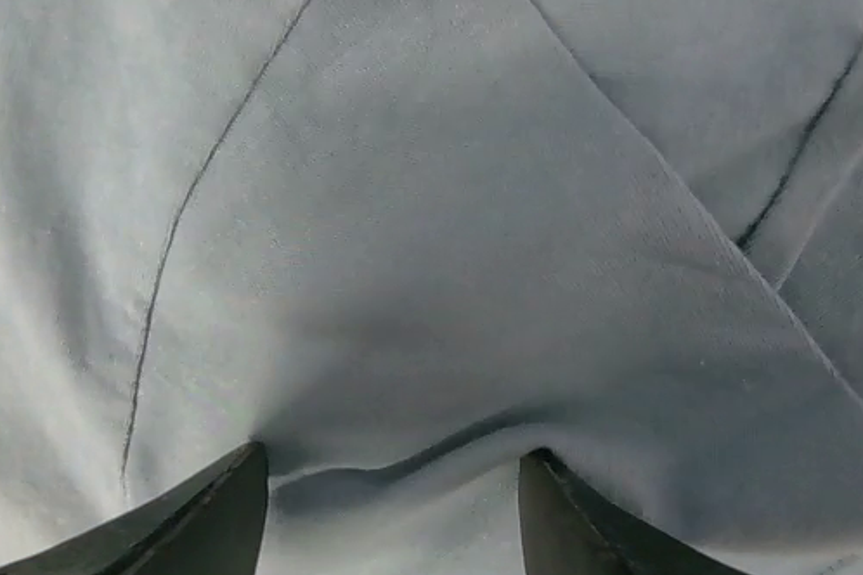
> What's the fingertip-to-target distance if the target is the cloth at pixel (406, 224)?
5 cm from the fingertips.
